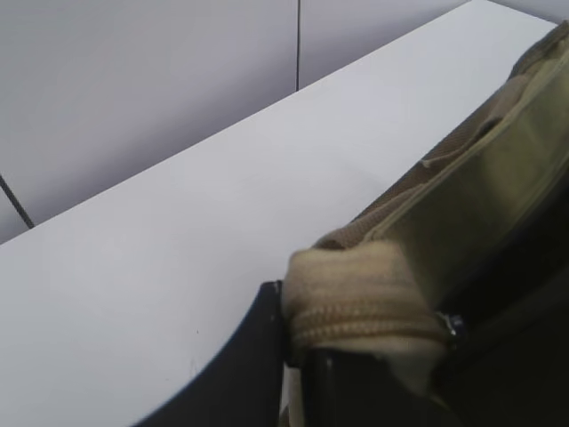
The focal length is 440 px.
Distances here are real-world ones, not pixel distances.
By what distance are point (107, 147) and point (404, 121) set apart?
0.32 meters

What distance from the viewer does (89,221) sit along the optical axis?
400mm

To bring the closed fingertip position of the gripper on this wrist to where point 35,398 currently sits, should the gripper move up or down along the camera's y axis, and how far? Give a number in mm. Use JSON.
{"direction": "down", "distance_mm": 102}

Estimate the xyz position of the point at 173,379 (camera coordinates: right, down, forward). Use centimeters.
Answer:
(-7.6, 12.5, 30.5)

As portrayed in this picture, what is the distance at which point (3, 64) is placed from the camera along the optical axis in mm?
324

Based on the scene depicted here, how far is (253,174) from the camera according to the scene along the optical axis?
44.0 cm

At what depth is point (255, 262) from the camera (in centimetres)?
36.9

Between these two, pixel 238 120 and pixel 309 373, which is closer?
pixel 309 373

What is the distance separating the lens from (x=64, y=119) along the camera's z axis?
0.38 meters

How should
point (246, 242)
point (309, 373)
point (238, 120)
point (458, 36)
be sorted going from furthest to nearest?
point (458, 36) → point (238, 120) → point (246, 242) → point (309, 373)

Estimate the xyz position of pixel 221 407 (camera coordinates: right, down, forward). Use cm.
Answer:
(-0.9, 3.0, 6.4)

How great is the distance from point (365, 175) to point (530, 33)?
39.3 cm

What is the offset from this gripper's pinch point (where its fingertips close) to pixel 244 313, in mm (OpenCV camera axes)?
(-33, 57, 217)

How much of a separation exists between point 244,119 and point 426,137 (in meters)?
0.20

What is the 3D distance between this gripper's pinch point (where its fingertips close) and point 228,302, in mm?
233

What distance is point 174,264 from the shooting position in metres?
0.37

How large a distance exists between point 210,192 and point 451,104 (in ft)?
0.99

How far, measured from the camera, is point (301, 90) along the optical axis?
538 millimetres

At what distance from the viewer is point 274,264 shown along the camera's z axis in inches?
14.46

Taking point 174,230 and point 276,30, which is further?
point 276,30

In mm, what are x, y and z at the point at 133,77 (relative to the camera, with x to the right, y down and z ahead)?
(-140, -112, 408)

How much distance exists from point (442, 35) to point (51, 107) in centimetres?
51.6

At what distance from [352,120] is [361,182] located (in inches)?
3.87

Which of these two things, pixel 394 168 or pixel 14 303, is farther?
pixel 394 168

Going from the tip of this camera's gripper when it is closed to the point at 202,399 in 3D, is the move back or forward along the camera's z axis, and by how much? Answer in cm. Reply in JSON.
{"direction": "back", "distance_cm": 5.5}

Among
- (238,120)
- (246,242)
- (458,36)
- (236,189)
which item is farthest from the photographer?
(458,36)

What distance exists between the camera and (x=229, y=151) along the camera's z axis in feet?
1.52
